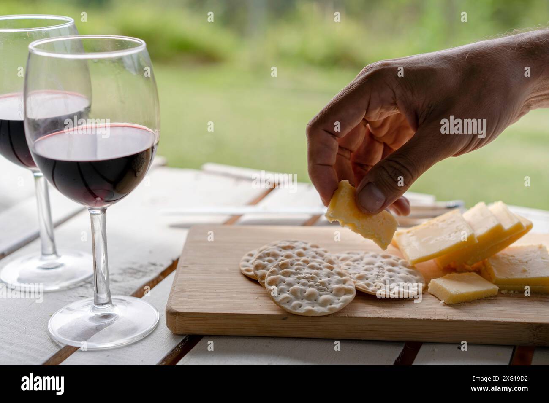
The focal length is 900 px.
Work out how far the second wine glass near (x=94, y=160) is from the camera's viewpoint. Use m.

Approximately 0.537 m.

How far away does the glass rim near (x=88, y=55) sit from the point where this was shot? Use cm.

About 52.0 cm.

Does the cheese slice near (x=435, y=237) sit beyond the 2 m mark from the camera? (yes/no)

No

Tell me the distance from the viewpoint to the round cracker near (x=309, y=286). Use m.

Somewhere near 0.606 m.

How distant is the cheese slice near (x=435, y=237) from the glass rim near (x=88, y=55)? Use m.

roughly 0.291 m

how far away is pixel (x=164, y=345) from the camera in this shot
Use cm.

Depth: 57.8 cm.

